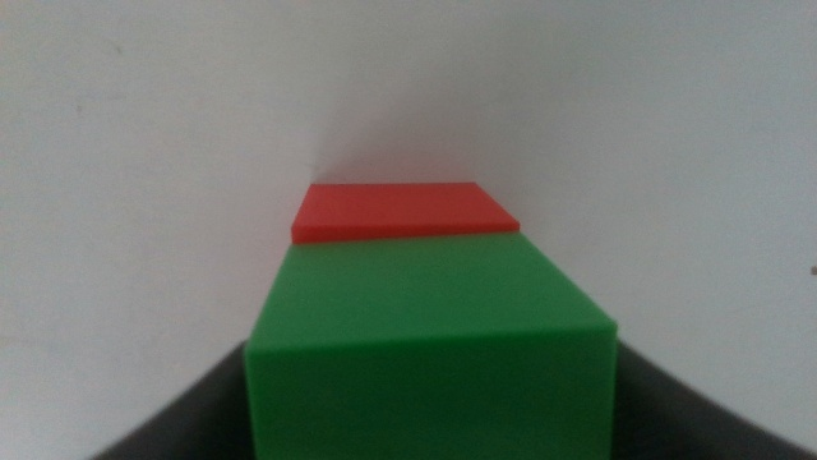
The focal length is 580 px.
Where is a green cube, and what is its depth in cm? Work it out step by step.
Location: (429, 349)
Edge pixels: (247, 346), (614, 346)
Size in the image = 614 - 247 = 367 px
True size ~ 5.3 cm
Depth = focal length * true size / size in the image = 580 * 5.3 / 367 = 8.4 cm
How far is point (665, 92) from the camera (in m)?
0.161
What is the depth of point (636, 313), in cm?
17.6
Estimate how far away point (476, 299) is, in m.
0.093
